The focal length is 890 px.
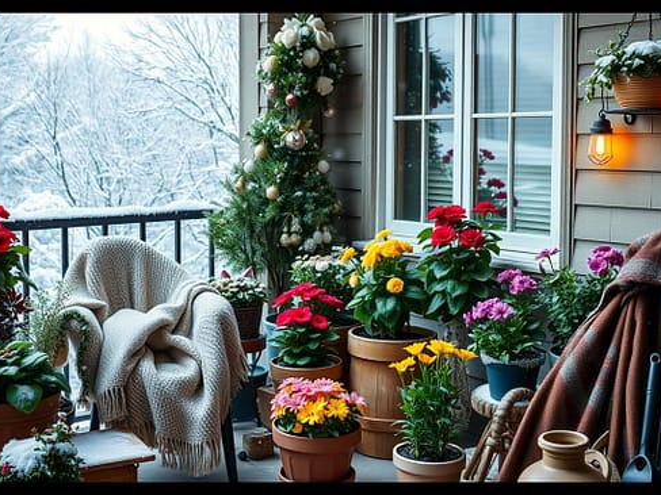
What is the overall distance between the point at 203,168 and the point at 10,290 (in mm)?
4156

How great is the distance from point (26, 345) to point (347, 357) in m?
1.50

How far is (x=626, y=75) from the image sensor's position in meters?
3.08

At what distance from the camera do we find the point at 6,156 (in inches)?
259

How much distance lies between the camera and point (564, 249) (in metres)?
3.53

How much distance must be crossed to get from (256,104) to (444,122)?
3.43ft

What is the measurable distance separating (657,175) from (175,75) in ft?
15.0

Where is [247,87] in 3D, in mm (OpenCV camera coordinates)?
(-442, -852, 4712)

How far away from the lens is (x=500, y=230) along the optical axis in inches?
154

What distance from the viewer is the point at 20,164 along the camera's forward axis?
6.62 m

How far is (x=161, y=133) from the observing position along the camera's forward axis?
276 inches

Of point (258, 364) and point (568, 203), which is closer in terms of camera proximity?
point (568, 203)

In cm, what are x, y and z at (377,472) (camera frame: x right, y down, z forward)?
(18, 87, 346)

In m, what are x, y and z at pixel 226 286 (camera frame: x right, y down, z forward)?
(-0.45, 0.17, 3.85)

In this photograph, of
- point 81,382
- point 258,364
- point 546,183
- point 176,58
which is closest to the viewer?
point 81,382

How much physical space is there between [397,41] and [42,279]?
370cm

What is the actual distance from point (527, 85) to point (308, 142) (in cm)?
109

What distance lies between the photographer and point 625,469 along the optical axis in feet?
8.64

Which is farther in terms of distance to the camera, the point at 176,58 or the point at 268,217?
the point at 176,58

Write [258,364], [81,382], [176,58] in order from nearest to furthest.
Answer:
1. [81,382]
2. [258,364]
3. [176,58]

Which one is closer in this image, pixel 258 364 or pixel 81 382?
pixel 81 382

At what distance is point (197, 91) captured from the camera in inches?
279

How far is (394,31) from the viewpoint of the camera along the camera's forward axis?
4307 millimetres
